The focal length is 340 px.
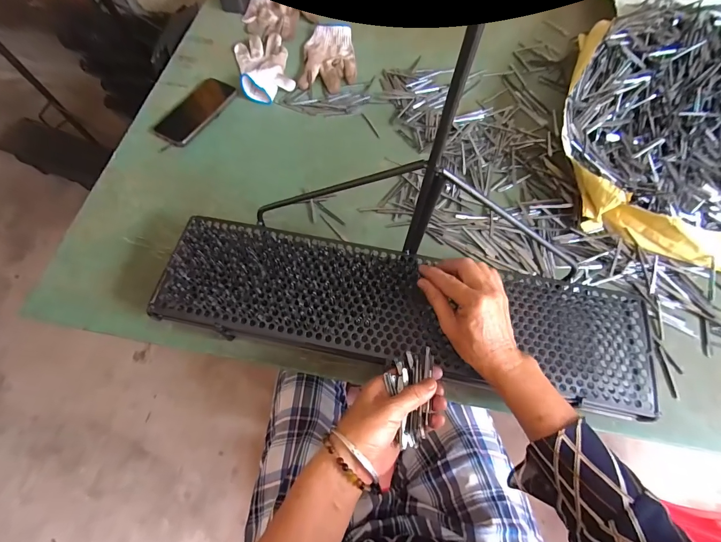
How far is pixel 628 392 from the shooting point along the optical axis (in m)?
0.383

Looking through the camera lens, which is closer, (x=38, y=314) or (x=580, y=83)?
(x=38, y=314)

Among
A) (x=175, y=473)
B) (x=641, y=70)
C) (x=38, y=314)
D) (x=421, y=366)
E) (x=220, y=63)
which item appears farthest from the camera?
(x=175, y=473)

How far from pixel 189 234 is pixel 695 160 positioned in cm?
82.0

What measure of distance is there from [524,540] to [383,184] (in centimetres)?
51.5

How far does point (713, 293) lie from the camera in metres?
0.497

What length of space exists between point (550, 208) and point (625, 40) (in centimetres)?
33.9

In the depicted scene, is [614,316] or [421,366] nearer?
[421,366]

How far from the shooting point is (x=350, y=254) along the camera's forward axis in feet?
1.429

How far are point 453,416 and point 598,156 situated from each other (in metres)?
0.480

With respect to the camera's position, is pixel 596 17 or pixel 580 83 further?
pixel 596 17

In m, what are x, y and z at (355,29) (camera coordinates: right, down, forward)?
(-0.011, -0.519, 0.723)

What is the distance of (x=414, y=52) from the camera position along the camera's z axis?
707 mm

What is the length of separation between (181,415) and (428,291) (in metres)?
0.984

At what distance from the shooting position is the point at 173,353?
1.074 meters

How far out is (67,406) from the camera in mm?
1000

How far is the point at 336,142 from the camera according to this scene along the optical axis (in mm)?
626

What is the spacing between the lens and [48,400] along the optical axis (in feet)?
3.384

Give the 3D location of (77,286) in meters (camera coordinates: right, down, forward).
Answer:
(-0.417, 0.022, 0.495)

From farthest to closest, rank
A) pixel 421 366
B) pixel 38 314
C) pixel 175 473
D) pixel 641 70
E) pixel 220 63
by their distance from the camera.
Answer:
pixel 175 473 > pixel 220 63 > pixel 641 70 > pixel 38 314 > pixel 421 366

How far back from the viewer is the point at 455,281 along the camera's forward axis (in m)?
0.351

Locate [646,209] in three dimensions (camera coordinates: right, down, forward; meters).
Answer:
(0.441, -0.095, 0.517)

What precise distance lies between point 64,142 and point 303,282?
1.614 metres
